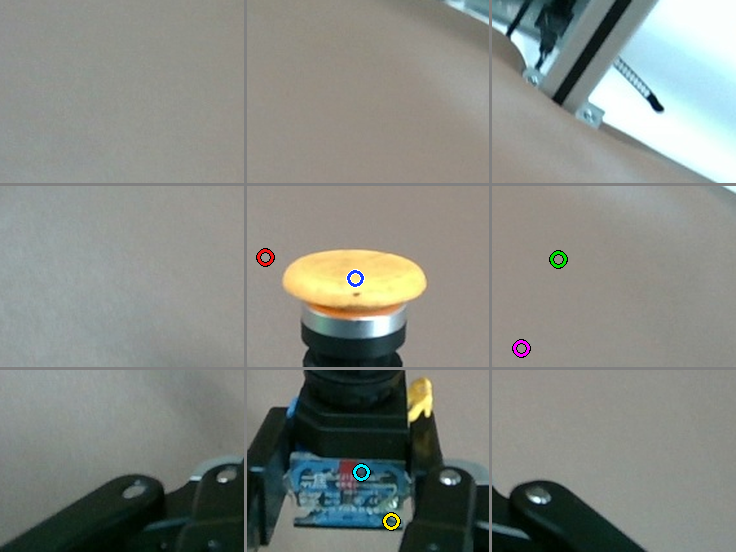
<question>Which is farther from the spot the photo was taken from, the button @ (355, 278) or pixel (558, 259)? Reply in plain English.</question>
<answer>Between the button @ (355, 278) and pixel (558, 259), the one lying at greater depth is pixel (558, 259).</answer>
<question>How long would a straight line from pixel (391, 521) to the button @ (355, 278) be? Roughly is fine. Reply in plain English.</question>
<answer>The direct distance between pixel (391, 521) and the button @ (355, 278) works out to 0.07m.</answer>
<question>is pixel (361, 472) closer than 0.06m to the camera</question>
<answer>No.</answer>
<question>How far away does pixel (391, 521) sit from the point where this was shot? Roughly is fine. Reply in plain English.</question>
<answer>The picture puts pixel (391, 521) at a depth of 0.14m.</answer>
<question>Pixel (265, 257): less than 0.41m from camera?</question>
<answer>Yes.</answer>
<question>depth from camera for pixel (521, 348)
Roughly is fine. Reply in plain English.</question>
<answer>Relative to the camera, pixel (521, 348) sits at a depth of 0.30m.</answer>
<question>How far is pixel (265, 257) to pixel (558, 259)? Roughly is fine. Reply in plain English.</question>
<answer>Taking depth into account, pixel (265, 257) and pixel (558, 259) are 0.20m apart.</answer>
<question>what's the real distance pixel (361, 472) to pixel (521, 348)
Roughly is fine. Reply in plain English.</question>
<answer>The 3D distance between pixel (361, 472) and pixel (521, 348) comes to 0.19m.</answer>
